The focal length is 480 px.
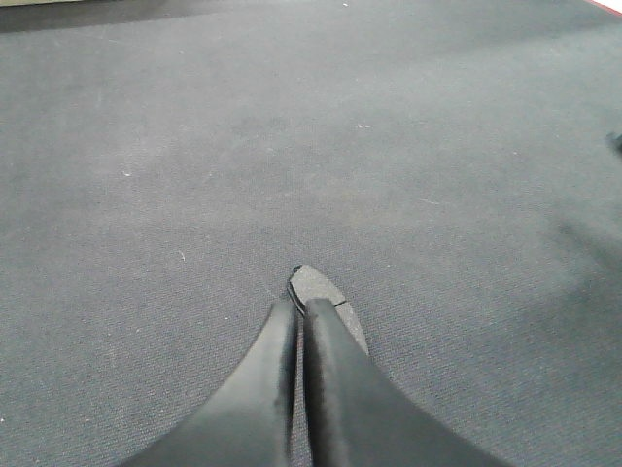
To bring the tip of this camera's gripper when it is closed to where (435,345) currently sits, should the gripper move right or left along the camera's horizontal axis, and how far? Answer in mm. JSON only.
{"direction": "right", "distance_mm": 103}

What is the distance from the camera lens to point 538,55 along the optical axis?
0.746 metres

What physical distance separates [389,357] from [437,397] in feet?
0.139

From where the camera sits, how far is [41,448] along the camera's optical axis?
0.308m

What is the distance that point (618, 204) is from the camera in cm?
48.7

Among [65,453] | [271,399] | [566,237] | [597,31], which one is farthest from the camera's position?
[597,31]

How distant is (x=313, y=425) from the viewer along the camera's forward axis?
0.105 metres

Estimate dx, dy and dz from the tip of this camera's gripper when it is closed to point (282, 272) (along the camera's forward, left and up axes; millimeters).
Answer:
(296, 15, -22)

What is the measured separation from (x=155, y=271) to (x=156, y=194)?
10.6cm

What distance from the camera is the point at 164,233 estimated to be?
1.475ft

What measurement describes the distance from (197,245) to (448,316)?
0.225 metres

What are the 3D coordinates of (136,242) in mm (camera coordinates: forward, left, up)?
(440, 149, -27)

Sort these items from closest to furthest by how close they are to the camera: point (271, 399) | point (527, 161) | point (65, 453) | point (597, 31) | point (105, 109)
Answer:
point (271, 399) < point (65, 453) < point (527, 161) < point (105, 109) < point (597, 31)

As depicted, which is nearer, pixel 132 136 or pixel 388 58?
pixel 132 136

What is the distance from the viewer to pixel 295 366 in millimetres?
118

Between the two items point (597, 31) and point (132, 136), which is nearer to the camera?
point (132, 136)

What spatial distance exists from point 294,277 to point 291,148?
0.203m

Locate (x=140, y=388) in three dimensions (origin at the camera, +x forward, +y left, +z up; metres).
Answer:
(0.338, 0.111, -0.122)

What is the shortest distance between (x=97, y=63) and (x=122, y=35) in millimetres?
102

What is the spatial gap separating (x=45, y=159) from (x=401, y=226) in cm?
39.1

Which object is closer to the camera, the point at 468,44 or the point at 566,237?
the point at 566,237

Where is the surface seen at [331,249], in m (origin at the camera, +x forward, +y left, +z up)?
(0.438, -0.029, -0.033)

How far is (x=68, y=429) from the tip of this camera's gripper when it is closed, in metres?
0.271

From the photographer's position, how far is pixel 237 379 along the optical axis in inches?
3.22

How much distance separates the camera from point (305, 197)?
490 mm

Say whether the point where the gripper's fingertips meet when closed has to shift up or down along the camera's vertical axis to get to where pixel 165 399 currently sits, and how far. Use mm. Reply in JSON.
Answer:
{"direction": "down", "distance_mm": 98}

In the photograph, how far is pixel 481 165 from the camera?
53.4cm
